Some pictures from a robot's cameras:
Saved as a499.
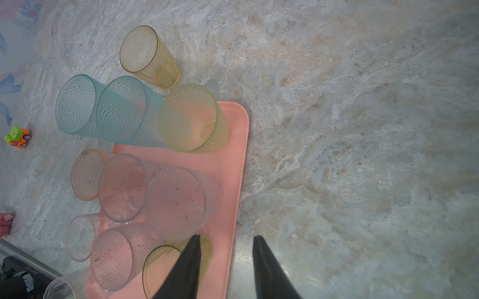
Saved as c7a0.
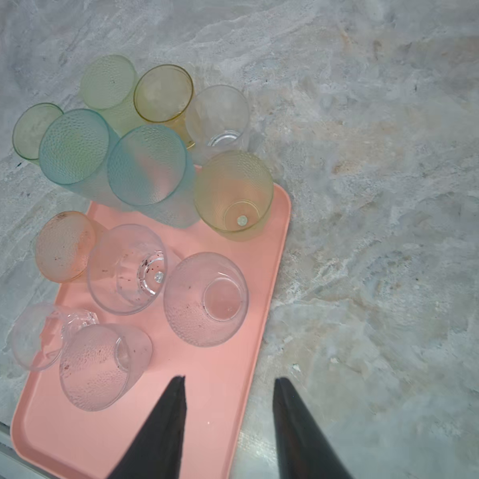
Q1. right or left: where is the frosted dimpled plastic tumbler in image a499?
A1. left

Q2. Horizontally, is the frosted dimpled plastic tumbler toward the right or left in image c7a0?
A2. left

